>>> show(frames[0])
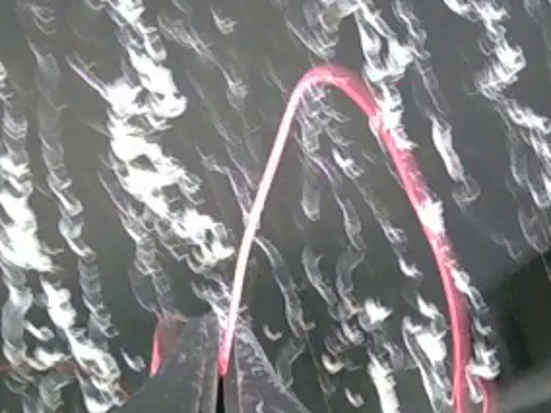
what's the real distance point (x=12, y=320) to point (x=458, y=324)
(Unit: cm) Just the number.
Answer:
33.2
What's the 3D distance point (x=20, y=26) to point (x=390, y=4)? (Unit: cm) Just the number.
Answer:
33.3
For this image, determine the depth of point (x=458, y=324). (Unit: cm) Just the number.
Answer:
58.4
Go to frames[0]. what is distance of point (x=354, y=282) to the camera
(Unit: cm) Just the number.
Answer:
58.3
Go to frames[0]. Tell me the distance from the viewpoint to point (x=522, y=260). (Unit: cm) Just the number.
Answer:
62.2
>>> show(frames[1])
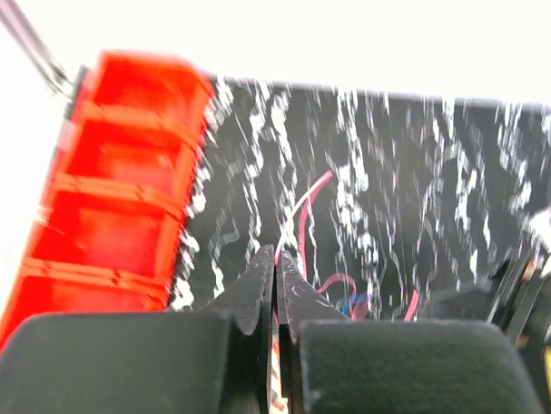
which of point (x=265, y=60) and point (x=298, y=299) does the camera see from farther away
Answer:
point (x=265, y=60)
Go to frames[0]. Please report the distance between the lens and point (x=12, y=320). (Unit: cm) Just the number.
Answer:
51.9
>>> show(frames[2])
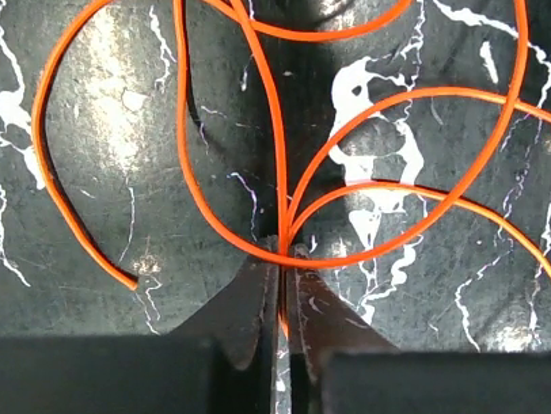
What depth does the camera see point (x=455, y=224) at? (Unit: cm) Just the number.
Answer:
15.1
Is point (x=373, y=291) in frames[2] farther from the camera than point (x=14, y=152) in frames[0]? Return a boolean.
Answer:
false
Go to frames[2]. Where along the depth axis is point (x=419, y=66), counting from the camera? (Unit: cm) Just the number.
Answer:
13.2
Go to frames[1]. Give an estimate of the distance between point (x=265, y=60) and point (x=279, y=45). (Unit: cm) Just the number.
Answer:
4.6
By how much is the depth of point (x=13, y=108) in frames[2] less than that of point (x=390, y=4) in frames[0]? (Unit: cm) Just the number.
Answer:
58.2
